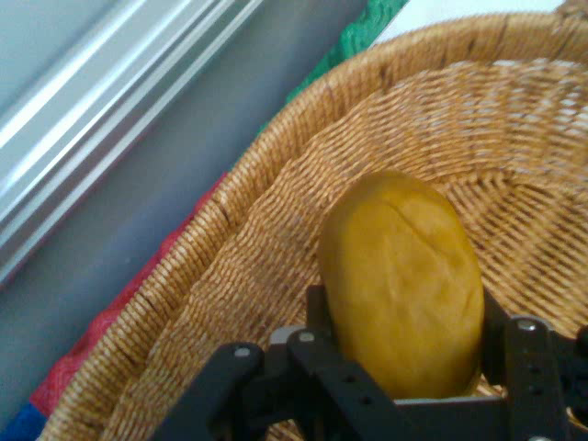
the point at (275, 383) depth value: 13 cm
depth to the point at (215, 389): 12 cm
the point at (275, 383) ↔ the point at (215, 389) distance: 2 cm
